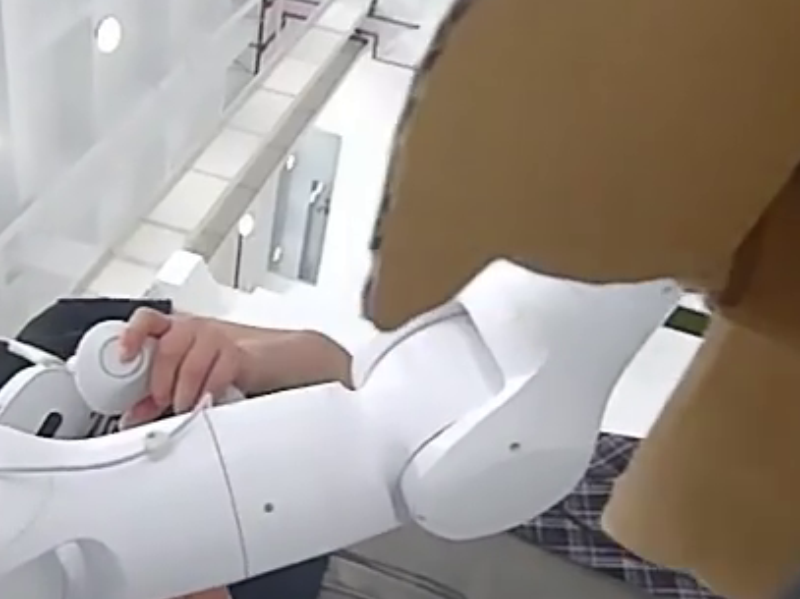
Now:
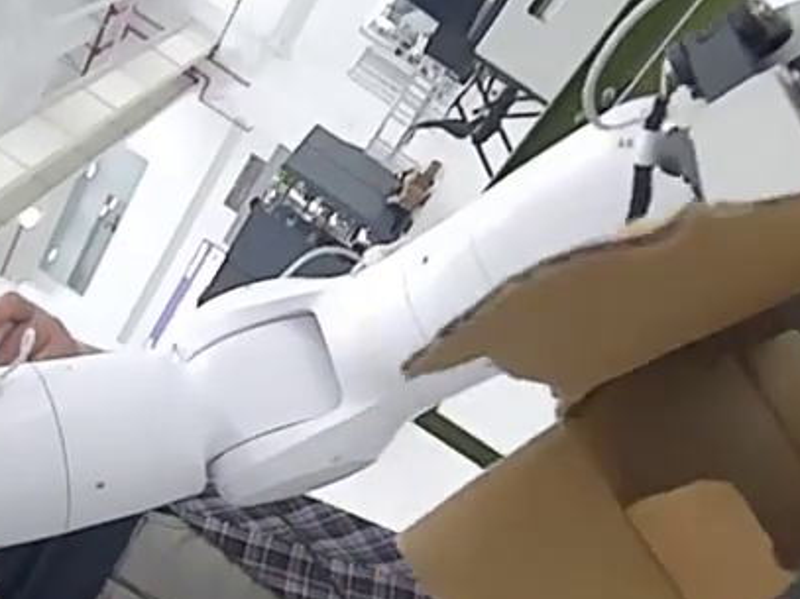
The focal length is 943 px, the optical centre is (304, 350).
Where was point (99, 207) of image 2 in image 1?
[306, 195]
